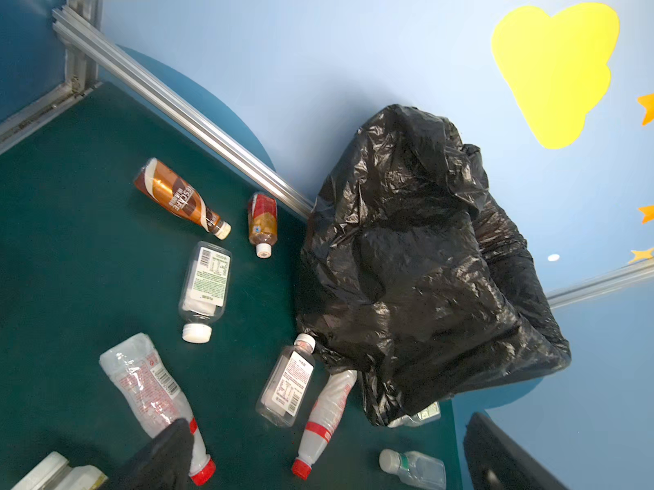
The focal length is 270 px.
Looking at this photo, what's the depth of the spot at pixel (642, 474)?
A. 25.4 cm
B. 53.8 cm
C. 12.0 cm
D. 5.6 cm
B. 53.8 cm

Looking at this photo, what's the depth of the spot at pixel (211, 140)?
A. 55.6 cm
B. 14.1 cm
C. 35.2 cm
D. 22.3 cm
A. 55.6 cm

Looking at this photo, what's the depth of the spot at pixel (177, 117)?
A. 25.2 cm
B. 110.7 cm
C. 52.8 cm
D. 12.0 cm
C. 52.8 cm

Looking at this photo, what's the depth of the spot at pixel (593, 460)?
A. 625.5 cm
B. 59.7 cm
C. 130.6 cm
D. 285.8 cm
B. 59.7 cm

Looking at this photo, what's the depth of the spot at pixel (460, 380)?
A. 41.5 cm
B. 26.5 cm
A. 41.5 cm

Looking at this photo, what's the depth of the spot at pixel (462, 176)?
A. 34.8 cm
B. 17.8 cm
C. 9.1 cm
A. 34.8 cm

